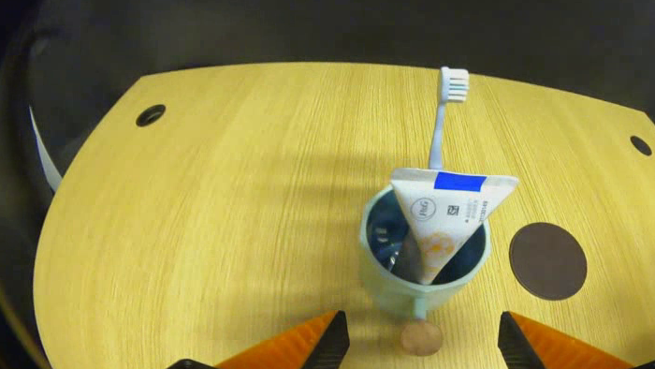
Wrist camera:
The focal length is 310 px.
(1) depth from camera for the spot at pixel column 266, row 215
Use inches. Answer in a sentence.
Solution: In camera coordinates, the spot at pixel column 266, row 215 has a depth of 12.8 in.
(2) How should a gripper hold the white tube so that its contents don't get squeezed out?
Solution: Gently, by its flat end
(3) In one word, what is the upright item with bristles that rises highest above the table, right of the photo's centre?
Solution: Toothbrush
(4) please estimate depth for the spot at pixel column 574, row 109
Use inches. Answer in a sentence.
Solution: The spot at pixel column 574, row 109 appears at a camera distance of 16.1 in.
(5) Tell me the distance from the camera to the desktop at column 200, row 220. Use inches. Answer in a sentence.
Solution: From the viewpoint of this photo, the desktop at column 200, row 220 is 12.9 in away.
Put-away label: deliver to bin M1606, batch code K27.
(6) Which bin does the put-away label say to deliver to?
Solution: The label says to deliver to bin M1606.
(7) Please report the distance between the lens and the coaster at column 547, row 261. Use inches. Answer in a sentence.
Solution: The distance between the lens and the coaster at column 547, row 261 is 9.4 in.
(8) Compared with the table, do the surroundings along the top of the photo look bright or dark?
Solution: Dark
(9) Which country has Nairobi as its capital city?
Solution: Kenya
